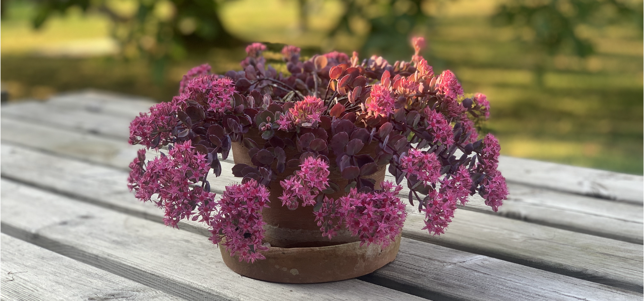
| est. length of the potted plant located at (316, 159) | 31.9 centimeters. |
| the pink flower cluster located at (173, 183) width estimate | 7.8 centimeters. |
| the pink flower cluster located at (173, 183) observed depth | 73.4 centimeters. |
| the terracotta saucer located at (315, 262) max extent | 15.3 centimeters. |
